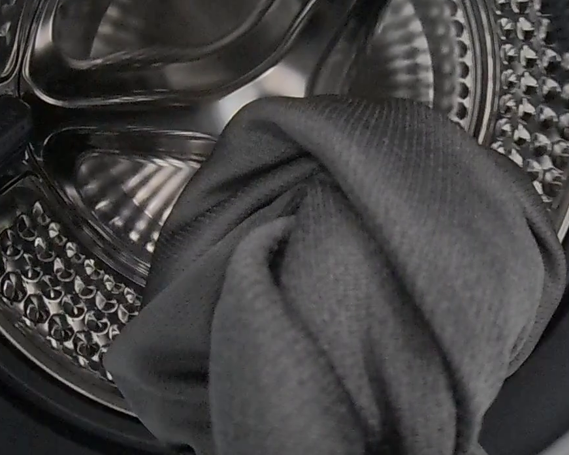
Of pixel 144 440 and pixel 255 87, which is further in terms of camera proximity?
pixel 255 87

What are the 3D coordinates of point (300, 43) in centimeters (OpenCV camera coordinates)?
(1.0, -16.2, 27.3)

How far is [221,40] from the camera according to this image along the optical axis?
0.277 m

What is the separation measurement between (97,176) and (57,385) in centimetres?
24.5

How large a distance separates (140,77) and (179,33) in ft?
0.183

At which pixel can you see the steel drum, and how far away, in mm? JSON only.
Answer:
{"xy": [244, 14], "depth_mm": 268}

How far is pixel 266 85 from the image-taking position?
286 millimetres

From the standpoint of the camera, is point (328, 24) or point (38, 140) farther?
point (38, 140)

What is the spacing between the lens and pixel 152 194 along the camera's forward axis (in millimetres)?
354

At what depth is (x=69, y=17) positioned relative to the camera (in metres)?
0.269

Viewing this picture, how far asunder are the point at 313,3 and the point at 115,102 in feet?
0.686

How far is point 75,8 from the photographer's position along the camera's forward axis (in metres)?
0.266

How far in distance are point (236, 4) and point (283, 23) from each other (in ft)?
0.159

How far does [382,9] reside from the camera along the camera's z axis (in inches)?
10.74

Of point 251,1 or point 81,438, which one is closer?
point 81,438

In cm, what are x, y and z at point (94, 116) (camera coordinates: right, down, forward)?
(-19.5, -10.5, 31.4)

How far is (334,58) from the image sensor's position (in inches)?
11.08

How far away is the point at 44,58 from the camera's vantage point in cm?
27.7
